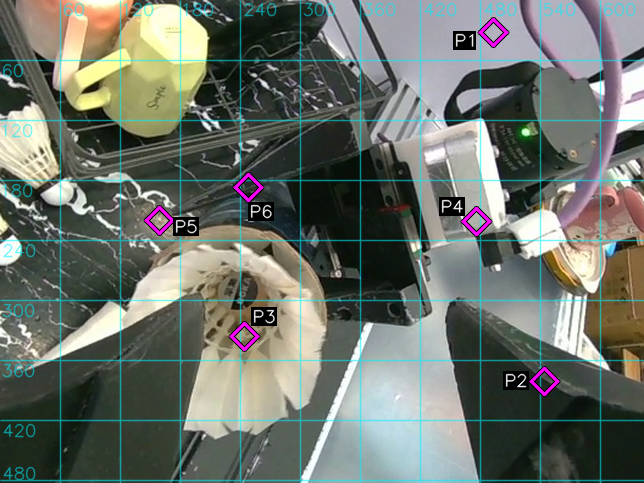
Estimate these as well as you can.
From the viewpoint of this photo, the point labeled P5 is 19.5 in away.
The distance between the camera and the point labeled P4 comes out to 7.7 in.
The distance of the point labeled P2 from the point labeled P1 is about 28.5 in.
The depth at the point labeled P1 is 27.1 in.
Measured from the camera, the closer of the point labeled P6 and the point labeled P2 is the point labeled P2.
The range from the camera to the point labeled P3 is 7.1 in.
